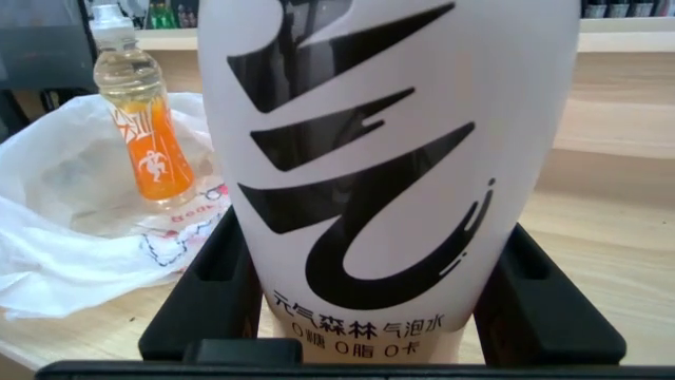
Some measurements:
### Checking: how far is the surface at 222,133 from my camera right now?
about 6.5 centimetres

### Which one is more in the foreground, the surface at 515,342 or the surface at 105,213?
the surface at 515,342

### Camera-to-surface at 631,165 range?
about 47.7 centimetres

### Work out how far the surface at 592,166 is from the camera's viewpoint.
about 48.2 centimetres

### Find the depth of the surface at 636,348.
about 26.3 centimetres

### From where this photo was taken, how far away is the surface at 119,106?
about 38.3 centimetres

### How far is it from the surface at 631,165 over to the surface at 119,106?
about 65.9 centimetres

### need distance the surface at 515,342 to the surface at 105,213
about 50.3 centimetres

